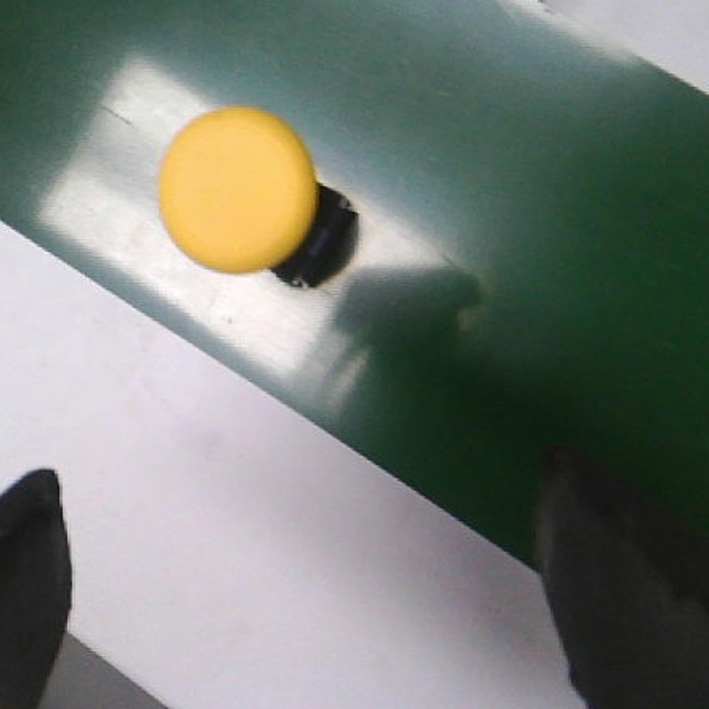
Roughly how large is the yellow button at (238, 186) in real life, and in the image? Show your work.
True size: about 2.9 cm
Opposite edges: (238, 108), (238, 271)
Apparent size = 271 - 108 = 163 px
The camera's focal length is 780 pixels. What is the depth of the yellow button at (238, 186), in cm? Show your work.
Distance from the camera = focal length * true size / apparent size = 780 * 2.9 / 163 = 13.9 cm
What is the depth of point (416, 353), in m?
0.236
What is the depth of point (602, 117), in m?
0.226
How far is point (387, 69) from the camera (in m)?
0.233
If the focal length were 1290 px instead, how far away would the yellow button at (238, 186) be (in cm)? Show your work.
Distance from the camera = focal length * true size / apparent size = 1290 * 2.9 / 163 = 23.0 cm
